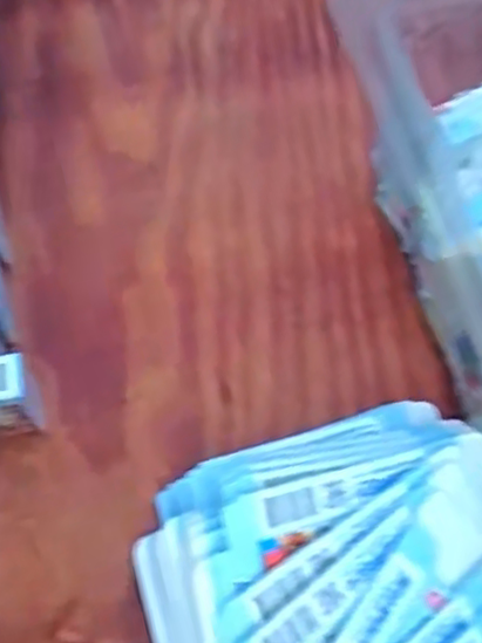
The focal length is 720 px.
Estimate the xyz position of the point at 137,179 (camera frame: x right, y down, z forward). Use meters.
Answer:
(-0.065, -0.089, 0.441)

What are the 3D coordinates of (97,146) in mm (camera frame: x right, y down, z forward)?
(-92, -112, 448)

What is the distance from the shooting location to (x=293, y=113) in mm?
476

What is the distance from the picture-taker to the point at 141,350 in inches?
15.88

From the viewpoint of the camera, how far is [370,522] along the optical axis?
1.079ft

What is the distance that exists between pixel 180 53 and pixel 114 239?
0.475 feet

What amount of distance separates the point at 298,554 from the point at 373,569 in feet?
0.107

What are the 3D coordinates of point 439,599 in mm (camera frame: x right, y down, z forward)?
(85, 117, 328)

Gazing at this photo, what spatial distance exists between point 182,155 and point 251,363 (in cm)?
14.4

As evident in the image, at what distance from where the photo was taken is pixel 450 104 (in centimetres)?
38.9

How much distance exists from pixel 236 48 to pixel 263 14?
0.046 metres

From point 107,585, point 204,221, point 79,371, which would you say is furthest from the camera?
point 204,221

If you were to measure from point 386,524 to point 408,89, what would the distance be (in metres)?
0.210

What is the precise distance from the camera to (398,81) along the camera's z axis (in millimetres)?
358

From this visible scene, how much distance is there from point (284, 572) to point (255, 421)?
9.4cm

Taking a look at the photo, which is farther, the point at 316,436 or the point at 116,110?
the point at 116,110

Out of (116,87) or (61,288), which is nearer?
(61,288)

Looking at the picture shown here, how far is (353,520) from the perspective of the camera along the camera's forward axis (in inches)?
12.96

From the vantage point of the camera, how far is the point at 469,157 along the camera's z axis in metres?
0.374

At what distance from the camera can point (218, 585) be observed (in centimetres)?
31.6

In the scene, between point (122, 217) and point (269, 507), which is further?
point (122, 217)

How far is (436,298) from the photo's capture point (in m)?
0.380

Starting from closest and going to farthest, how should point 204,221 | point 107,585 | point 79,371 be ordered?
1. point 107,585
2. point 79,371
3. point 204,221
